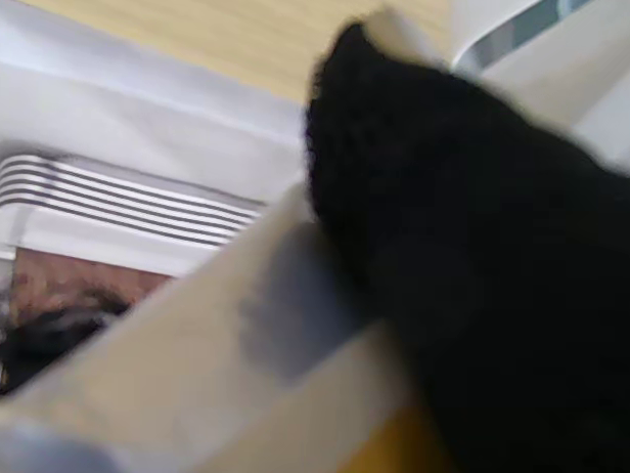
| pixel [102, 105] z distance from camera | 37.1 cm |
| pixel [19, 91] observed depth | 34.7 cm |
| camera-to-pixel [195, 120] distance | 40.2 cm |
